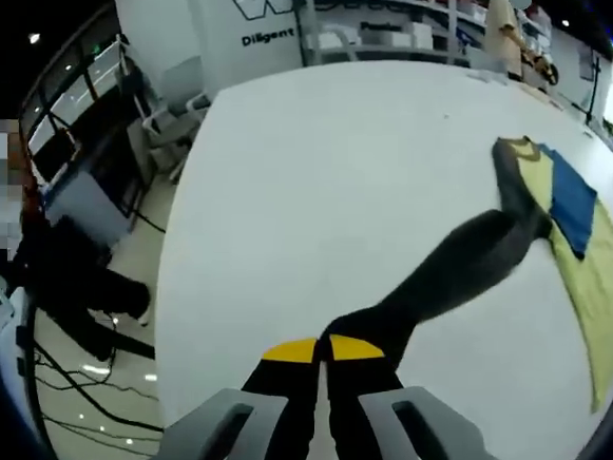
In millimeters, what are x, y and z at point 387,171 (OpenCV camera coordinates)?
(93, -68, 242)

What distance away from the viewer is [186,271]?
0.661 feet

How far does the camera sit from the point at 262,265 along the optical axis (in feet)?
0.631

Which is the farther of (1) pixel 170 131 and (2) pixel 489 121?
(1) pixel 170 131

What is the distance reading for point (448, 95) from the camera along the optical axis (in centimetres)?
40.4

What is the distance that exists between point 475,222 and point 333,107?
1.090 ft

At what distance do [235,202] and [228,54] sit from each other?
235.2 cm

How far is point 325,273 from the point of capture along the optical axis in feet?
0.581

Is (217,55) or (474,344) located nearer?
(474,344)

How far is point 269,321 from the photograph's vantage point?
16.0cm

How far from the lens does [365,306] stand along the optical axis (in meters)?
0.155

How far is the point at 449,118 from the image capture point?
31.8 cm

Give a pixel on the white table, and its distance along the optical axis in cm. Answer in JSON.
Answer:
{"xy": [325, 183], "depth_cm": 24.5}

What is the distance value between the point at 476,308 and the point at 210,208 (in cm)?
29.1

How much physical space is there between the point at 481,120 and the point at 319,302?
0.469 m

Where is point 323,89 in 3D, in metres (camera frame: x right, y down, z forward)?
(0.036, -0.343, 0.468)

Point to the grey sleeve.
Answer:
[457,267]

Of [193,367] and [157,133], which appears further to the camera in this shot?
[157,133]

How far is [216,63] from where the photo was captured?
167.9 centimetres
